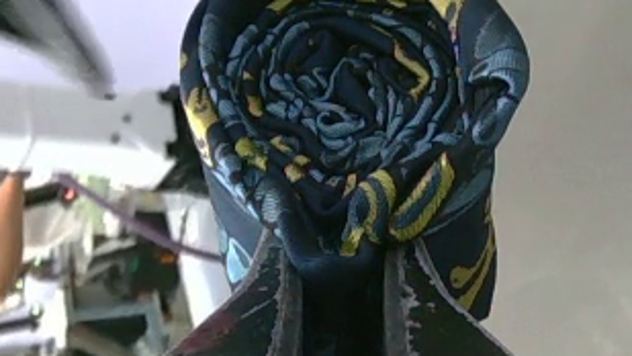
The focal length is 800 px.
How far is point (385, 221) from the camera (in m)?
0.121
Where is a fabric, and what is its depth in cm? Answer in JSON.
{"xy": [354, 72], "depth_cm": 14.8}
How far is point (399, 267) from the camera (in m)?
0.119
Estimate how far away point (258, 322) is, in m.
0.097
